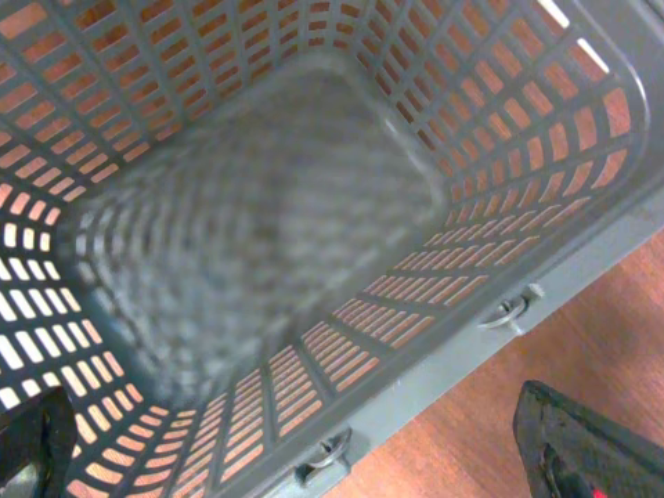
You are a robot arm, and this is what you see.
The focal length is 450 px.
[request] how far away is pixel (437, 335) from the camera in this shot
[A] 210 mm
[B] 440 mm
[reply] [A] 210 mm
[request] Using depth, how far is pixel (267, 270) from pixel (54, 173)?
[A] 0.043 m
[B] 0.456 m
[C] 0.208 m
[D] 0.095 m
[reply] [C] 0.208 m
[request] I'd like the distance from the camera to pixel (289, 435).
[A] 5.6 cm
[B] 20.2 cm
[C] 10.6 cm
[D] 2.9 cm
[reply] [B] 20.2 cm
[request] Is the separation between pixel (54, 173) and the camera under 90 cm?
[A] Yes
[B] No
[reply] [A] Yes
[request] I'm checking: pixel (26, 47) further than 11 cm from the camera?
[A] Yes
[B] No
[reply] [A] Yes
